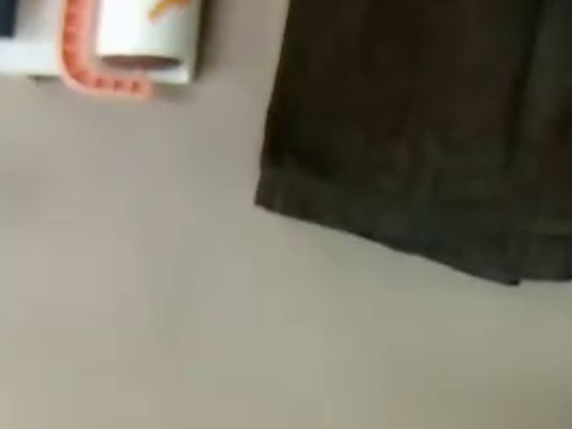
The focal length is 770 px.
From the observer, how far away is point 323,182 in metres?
0.340

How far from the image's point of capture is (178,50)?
36.9 cm

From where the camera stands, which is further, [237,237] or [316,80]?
[237,237]

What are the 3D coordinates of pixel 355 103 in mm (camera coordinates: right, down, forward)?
(29, -48, 334)

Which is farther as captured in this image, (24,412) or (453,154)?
(24,412)

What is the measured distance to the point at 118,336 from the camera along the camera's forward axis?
44.3 centimetres

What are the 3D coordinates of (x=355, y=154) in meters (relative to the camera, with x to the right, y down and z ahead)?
(0.029, -0.026, 0.332)

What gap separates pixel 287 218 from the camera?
1.217 feet

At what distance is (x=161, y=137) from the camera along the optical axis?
418 mm

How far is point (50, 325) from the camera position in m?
0.481

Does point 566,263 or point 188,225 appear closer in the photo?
point 566,263

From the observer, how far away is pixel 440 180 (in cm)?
30.8

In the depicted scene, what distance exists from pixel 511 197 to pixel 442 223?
0.101 feet

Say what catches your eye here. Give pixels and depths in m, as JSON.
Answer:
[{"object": "cloth", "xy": [466, 69], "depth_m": 0.304}]

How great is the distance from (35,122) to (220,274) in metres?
0.180

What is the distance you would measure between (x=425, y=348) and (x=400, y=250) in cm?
4.4

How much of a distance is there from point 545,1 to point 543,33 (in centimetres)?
1.3

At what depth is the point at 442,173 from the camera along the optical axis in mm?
307
